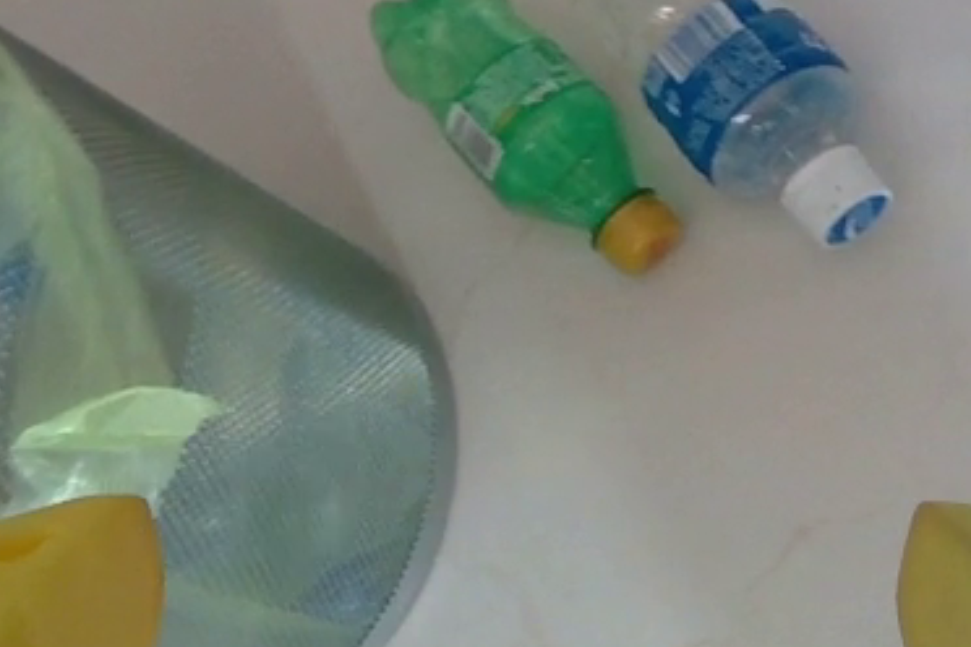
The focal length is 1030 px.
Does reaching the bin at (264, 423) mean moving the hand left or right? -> left
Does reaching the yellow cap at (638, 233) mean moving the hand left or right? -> right
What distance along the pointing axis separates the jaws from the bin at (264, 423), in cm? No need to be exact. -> 18 cm
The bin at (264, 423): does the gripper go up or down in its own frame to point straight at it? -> down
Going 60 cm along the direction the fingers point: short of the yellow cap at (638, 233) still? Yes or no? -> no
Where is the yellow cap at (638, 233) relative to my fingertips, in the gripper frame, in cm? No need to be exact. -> right 4 cm / down 12 cm / forward 27 cm
